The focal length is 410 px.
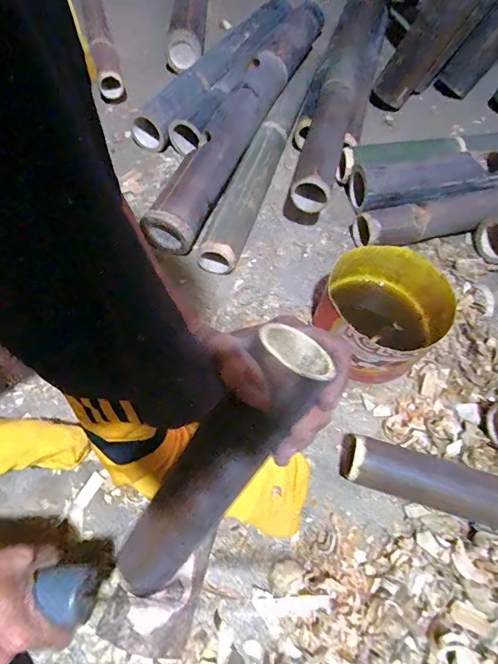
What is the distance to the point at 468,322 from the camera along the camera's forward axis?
1.844 ft

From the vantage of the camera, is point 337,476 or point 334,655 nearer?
point 334,655

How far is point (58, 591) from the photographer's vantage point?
0.32m

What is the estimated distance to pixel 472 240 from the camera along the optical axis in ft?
2.11

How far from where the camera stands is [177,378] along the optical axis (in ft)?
0.93

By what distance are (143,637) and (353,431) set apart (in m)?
0.30

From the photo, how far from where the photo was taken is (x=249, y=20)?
941 mm

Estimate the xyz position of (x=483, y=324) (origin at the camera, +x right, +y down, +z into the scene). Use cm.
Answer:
(31.7, -1.0, 55.8)

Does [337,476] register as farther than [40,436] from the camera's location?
Yes

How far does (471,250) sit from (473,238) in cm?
1.9

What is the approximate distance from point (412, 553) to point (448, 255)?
0.44 m

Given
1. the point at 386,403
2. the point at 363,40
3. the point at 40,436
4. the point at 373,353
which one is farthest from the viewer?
the point at 363,40

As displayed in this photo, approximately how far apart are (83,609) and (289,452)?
21.0cm

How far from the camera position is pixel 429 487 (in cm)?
41.7

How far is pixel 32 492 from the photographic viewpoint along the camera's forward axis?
44.5cm

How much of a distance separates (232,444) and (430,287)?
363 mm

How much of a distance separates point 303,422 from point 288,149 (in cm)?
66.6

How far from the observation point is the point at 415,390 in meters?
0.52

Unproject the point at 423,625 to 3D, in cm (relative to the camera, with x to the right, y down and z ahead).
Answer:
(16.1, 27.1, 38.2)

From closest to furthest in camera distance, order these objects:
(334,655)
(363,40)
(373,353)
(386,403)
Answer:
(334,655) < (373,353) < (386,403) < (363,40)

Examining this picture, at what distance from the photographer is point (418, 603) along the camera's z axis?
393mm

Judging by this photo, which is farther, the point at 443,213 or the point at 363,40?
the point at 363,40

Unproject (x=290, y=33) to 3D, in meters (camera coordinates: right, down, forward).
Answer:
(0.089, -0.637, 0.877)
